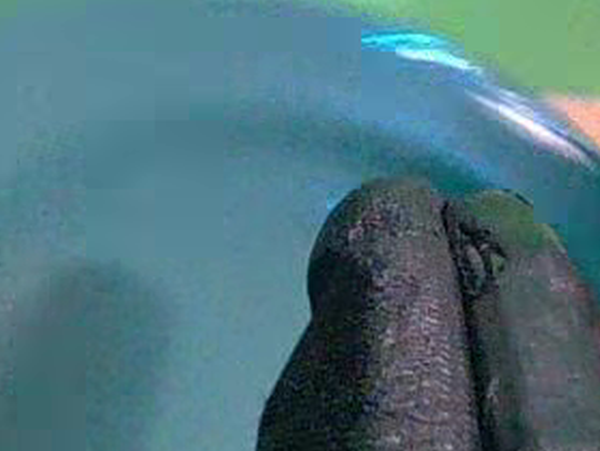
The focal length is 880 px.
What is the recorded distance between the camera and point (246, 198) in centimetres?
17.9

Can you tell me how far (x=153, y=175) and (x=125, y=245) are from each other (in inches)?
0.55

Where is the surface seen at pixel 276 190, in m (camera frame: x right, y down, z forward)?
(-0.005, -0.008, 0.182)

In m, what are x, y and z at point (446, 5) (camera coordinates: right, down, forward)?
(0.066, -0.099, 0.384)

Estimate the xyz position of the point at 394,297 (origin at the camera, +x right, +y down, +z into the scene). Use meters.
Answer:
(0.008, 0.006, 0.070)

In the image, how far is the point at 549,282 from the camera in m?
0.07

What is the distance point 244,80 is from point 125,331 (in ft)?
0.18

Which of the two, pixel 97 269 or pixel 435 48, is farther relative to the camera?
pixel 435 48

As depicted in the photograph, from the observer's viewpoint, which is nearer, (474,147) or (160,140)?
(160,140)

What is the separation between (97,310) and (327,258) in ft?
0.28

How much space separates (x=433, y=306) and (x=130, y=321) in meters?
0.10

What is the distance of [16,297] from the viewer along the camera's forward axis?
0.15m

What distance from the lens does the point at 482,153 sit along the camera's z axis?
20.9 centimetres

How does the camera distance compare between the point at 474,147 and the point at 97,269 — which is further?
the point at 474,147

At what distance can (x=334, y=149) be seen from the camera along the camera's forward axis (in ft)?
0.61

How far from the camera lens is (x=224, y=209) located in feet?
0.57

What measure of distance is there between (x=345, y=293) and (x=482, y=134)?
14.7cm

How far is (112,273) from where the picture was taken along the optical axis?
0.523ft

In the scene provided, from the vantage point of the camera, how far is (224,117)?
17.4cm

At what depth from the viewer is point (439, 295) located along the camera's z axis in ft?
0.23
